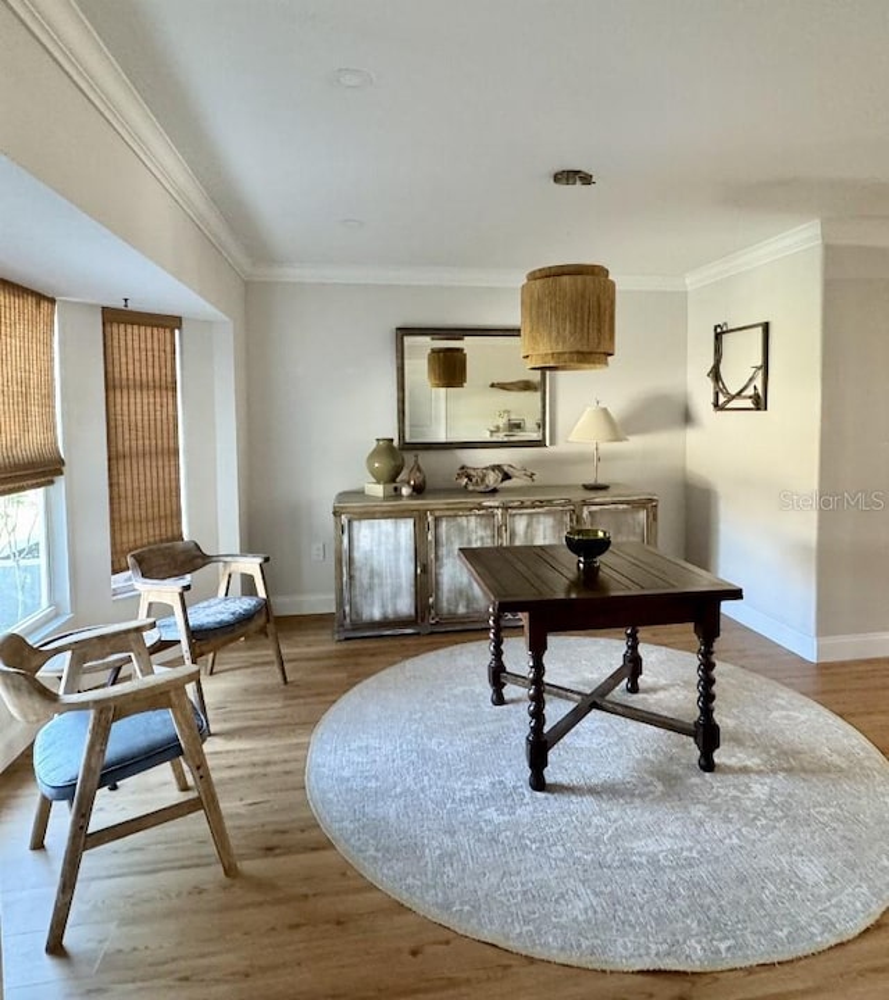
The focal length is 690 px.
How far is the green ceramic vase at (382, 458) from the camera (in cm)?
455.1
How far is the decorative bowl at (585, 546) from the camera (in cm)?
284.2
